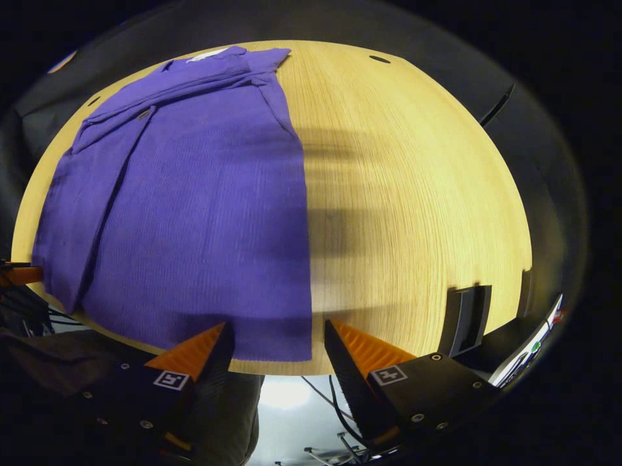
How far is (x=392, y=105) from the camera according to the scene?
217mm

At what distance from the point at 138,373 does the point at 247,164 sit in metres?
0.179

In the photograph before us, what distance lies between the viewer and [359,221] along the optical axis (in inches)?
6.26

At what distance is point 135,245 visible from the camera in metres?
0.127

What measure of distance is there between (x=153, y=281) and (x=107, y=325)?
0.085 metres

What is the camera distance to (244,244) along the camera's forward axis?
141 millimetres

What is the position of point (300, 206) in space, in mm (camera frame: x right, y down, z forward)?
(-7, -23, 156)

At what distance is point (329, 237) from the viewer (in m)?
0.153

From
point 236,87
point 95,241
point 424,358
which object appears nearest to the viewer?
point 424,358

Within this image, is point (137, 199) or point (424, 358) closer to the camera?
point (424, 358)

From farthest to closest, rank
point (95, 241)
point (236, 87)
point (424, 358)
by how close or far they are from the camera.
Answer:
point (236, 87), point (95, 241), point (424, 358)

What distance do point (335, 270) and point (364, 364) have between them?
0.254 feet

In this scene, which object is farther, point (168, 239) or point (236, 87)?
point (236, 87)

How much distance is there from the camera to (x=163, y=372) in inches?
2.20

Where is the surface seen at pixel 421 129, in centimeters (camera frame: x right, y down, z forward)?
(14.8, -14.7, 20.8)

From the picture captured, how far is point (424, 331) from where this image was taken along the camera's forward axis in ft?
0.463

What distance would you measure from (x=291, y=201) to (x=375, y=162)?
92 mm

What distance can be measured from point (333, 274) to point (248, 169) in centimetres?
11.3

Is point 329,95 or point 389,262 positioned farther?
point 329,95

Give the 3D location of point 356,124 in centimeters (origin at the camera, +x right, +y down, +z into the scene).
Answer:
(5.4, -13.0, 19.3)

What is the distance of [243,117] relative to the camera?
0.176 metres

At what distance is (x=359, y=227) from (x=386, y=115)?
0.175 m

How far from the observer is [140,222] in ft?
0.433
